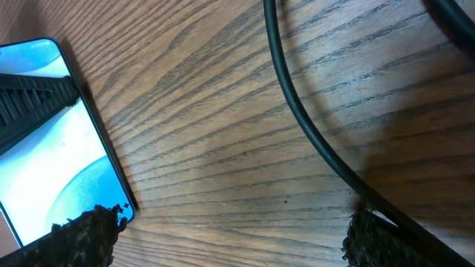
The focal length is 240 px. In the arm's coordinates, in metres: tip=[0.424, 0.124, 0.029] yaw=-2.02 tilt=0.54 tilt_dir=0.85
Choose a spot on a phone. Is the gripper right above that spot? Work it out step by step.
Phone: at (63, 177)
Where the gripper would land: (272, 180)
Gap right in the picture ~ -0.168 m
Gap up in the picture ~ -0.031 m
Picture right, in the arm's axes = (cos(yaw), sin(yaw)) = (cos(-2.02), sin(-2.02)) = (-0.434, -0.901)
Picture up, in the arm's axes = (-sin(yaw), cos(yaw)) = (0.901, -0.434)
Move = gap right * picture right + gap up * picture up = -0.168 * (-0.434, -0.901) + (-0.031) * (0.901, -0.434) = (0.045, 0.165) m
Goal = tip + move = (0.424, 0.124) + (0.045, 0.165) = (0.469, 0.289) m
Distance to move = sqrt(0.045**2 + 0.165**2) = 0.171 m
Lined up (within 0.02 m)? 0.171 >= 0.02, so no
